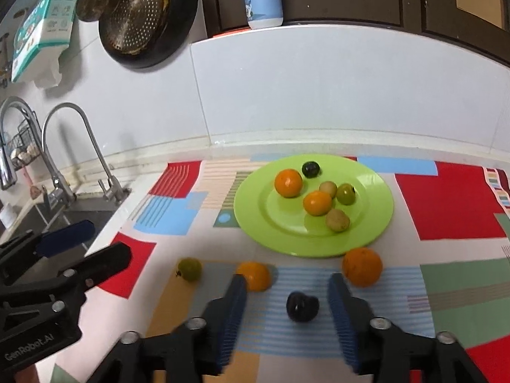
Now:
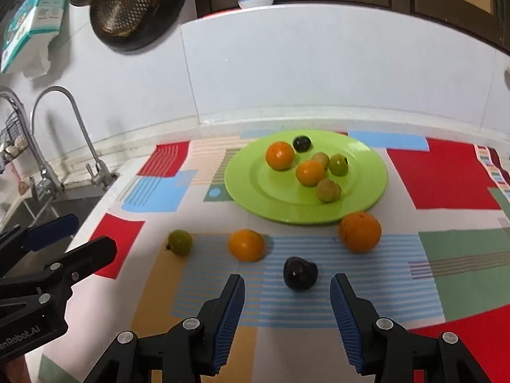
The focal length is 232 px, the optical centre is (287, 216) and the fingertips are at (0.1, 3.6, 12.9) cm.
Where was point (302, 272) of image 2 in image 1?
[304, 307]
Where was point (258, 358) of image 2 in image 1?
[260, 382]
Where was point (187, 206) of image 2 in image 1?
[196, 230]
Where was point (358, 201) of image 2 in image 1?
[364, 233]
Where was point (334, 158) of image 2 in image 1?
[342, 187]
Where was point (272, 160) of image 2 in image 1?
[281, 187]
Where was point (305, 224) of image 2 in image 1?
[310, 257]
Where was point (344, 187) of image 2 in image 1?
[351, 217]
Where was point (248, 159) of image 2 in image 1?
[257, 185]
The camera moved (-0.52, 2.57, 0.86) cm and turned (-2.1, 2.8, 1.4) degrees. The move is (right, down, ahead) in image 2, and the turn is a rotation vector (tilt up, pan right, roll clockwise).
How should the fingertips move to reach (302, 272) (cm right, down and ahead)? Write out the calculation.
Same point in image 1: (304, 307)
Lens distortion: too large to triangulate
Depth ≈ 18.5 cm
Right of the camera = (x - centre x) × depth / focal length = (302 - 287) × 18.5 / 232 = 1.2 cm
Down from the camera = (y - centre y) × depth / focal length = (272 - 216) × 18.5 / 232 = 4.5 cm
From the fingertips = (right, down, depth) - fingertips = (1.2, 4.5, 18.5) - (0.1, 3.6, 12.9) = (1.1, 0.9, 5.6) cm
If I closed now, would that point be between the fingertips? no
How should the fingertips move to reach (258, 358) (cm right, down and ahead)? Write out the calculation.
Same point in image 1: (260, 382)
Lens distortion: too large to triangulate
Depth ≈ 15.6 cm
Right of the camera ≈ -2.2 cm
Down from the camera ≈ 11.0 cm
From the fingertips = (right, down, depth) - fingertips = (-2.2, 11.0, 15.6) - (0.1, 3.6, 12.9) = (-2.3, 7.4, 2.7) cm
If I closed now, would that point be between the fingertips? no
